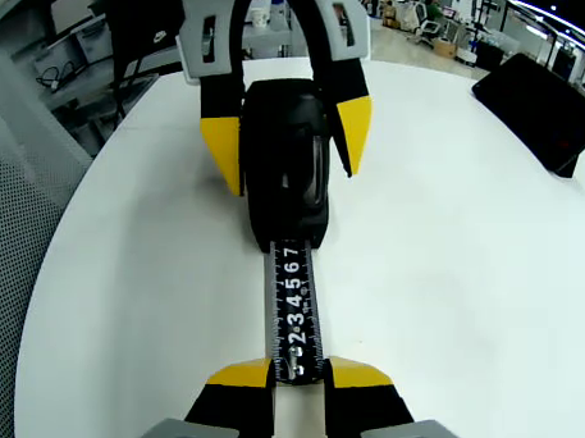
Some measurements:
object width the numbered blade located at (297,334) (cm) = 2
